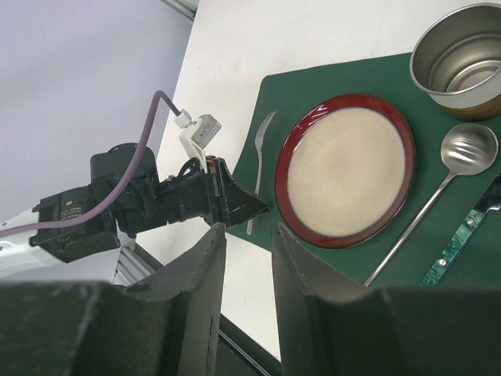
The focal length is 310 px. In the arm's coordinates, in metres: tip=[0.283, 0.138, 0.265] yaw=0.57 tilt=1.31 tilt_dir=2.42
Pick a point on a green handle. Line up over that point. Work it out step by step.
Green handle: pixel (473, 219)
Where the gripper would land: (425, 260)
Error right in the picture ≈ 0.050 m
Error up in the picture ≈ 0.033 m
Picture right, in the arm's axes = (cos(yaw), sin(yaw)) = (cos(0.57), sin(0.57)) = (0.842, 0.540)
Picture up, in the arm's axes = (-sin(yaw), cos(yaw)) = (-0.540, 0.842)
Move = error right * picture right + error up * picture up = 0.050 * (0.842, 0.540) + 0.033 * (-0.540, 0.842) = (0.024, 0.055) m
New position = tip + move = (0.283, 0.138) + (0.024, 0.055) = (0.307, 0.193) m
Length of the move = sqrt(0.024^2 + 0.055^2) = 0.060 m
Lined up before the move (within 0.02 m)? 0.060 >= 0.02, so no
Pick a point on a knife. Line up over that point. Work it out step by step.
Knife: pixel (489, 201)
Where the gripper would land: (425, 260)
Error right in the picture ≈ 0.065 m
Error up in the picture ≈ 0.049 m
Picture right, in the arm's axes = (cos(yaw), sin(yaw)) = (cos(0.57), sin(0.57)) = (0.842, 0.540)
Picture up, in the arm's axes = (-sin(yaw), cos(yaw)) = (-0.540, 0.842)
Move = error right * picture right + error up * picture up = 0.065 * (0.842, 0.540) + 0.049 * (-0.540, 0.842) = (0.028, 0.076) m
New position = tip + move = (0.283, 0.138) + (0.028, 0.076) = (0.311, 0.214) m
Length of the move = sqrt(0.028^2 + 0.076^2) = 0.081 m
Lined up before the move (within 0.02 m)? 0.081 >= 0.02, so no
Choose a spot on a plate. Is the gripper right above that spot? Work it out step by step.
Plate: pixel (350, 135)
Where the gripper would land: (425, 260)
Error right in the picture ≈ -0.060 m
Error up in the picture ≈ 0.163 m
Picture right, in the arm's axes = (cos(yaw), sin(yaw)) = (cos(0.57), sin(0.57)) = (0.842, 0.540)
Picture up, in the arm's axes = (-sin(yaw), cos(yaw)) = (-0.540, 0.842)
Move = error right * picture right + error up * picture up = -0.060 * (0.842, 0.540) + 0.163 * (-0.540, 0.842) = (-0.139, 0.105) m
New position = tip + move = (0.283, 0.138) + (-0.139, 0.105) = (0.144, 0.243) m
Length of the move = sqrt((-0.139)^2 + 0.105^2) = 0.174 m
Lined up (within 0.02 m)? 0.174 >= 0.02, so no
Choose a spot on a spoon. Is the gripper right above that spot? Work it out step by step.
Spoon: pixel (468, 150)
Where the gripper would land: (425, 260)
Error right in the picture ≈ 0.061 m
Error up in the picture ≈ 0.097 m
Picture right, in the arm's axes = (cos(yaw), sin(yaw)) = (cos(0.57), sin(0.57)) = (0.842, 0.540)
Picture up, in the arm's axes = (-sin(yaw), cos(yaw)) = (-0.540, 0.842)
Move = error right * picture right + error up * picture up = 0.061 * (0.842, 0.540) + 0.097 * (-0.540, 0.842) = (-0.001, 0.115) m
New position = tip + move = (0.283, 0.138) + (-0.001, 0.115) = (0.282, 0.253) m
Length of the move = sqrt((-0.001)^2 + 0.115^2) = 0.115 m
Lined up (within 0.02 m)? 0.115 >= 0.02, so no
